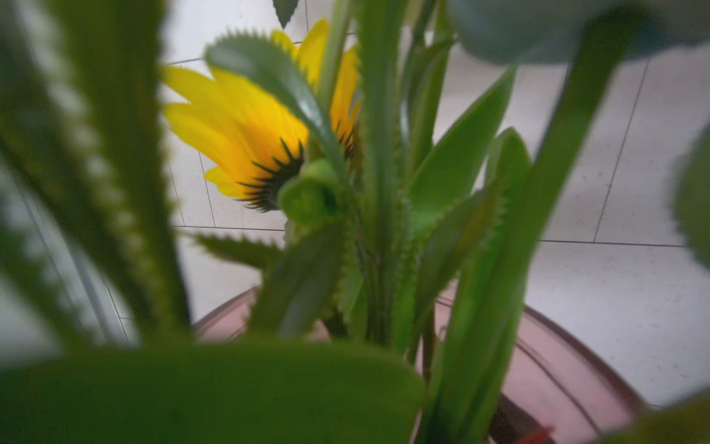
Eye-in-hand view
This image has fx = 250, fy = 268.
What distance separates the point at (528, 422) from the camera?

6.3 cm

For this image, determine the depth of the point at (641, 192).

15.8 cm

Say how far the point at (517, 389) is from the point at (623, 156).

16.4 cm

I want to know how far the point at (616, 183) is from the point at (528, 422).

17.5 cm

